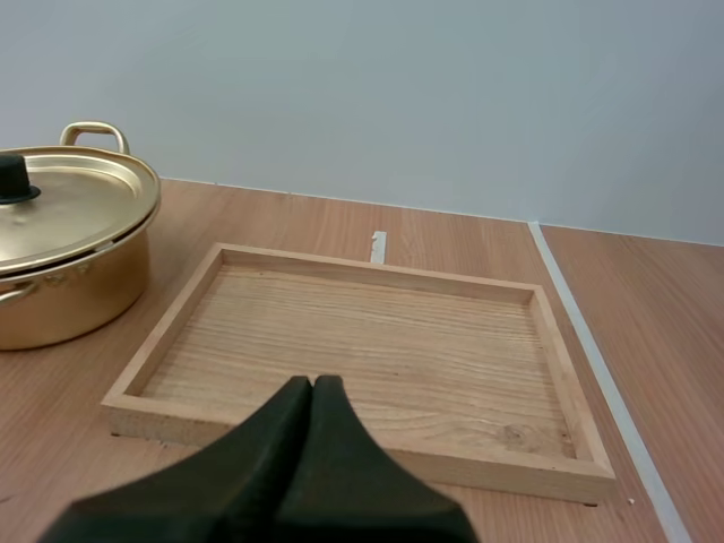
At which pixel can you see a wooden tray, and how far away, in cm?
(373, 356), 28.6 centimetres
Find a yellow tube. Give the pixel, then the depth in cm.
I can't spot any yellow tube.
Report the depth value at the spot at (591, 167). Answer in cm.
43.4 centimetres
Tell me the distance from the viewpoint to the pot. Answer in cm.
24.0 centimetres
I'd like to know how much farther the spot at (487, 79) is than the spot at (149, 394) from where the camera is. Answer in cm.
14.5 centimetres
